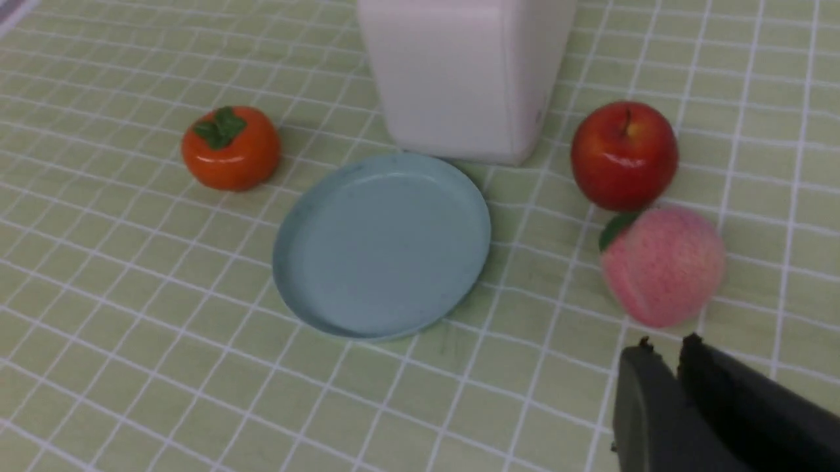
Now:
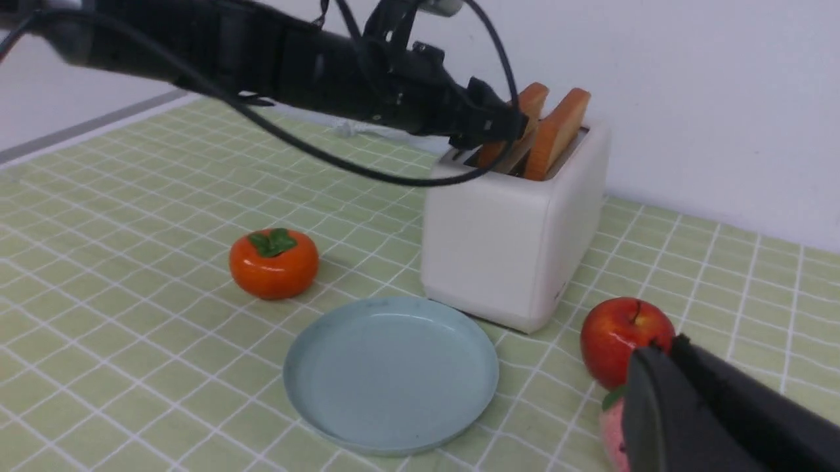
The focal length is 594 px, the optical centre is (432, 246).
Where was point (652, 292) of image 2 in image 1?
[648, 70]
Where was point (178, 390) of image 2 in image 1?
[181, 313]
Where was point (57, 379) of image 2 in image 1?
[66, 329]
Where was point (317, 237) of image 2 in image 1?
[271, 100]
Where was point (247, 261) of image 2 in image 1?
[201, 157]
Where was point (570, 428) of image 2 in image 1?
[572, 265]
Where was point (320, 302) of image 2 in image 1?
[295, 180]
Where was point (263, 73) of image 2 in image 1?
moved
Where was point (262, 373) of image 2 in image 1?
[257, 277]
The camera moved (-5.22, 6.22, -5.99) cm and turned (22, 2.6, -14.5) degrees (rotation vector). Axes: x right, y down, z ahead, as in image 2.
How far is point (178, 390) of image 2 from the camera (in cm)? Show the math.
Same point in image 1: (181, 313)
Lens distortion: small
With the camera's turn undone = (181, 313) rotated by (-22, -2.6, 14.5) degrees = (79, 487)
Parallax in x = 79 - 178 = -99 px
Pixels from centre = 79 - 432 = -353 px
Depth = (focal length * move right - pixels from centre * move ahead) / parallax = (594 * (-5.22) - (-353) * (-5.99)) / (-99) = (-3100.68 - 2114.47) / (-99) = -5215.15 / (-99) = 52.7 cm
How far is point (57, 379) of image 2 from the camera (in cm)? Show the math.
Same point in image 1: (66, 329)
Lens distortion: small
With the camera's turn undone = (66, 329) rotated by (-22, -2.6, 14.5) degrees = (-56, 473)
Parallax in x = -56 - 57 = -113 px
Pixels from centre = -56 - 432 = -488 px
Depth = (focal length * move right - pixels from centre * move ahead) / parallax = (594 * (-5.22) - (-488) * (-5.99)) / (-113) = (-3100.68 - 2923.12) / (-113) = -6023.8 / (-113) = 53.3 cm
